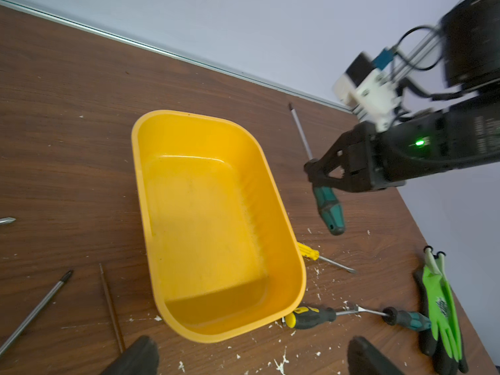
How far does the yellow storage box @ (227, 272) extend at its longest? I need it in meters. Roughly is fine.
I make the yellow storage box @ (227, 272) about 0.25 meters.

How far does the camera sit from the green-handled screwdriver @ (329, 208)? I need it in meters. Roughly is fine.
Somewhere near 0.31 meters.

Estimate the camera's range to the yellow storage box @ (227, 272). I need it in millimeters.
Around 283 millimeters.

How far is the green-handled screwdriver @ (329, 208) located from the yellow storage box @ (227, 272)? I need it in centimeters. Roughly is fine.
roughly 16 centimeters

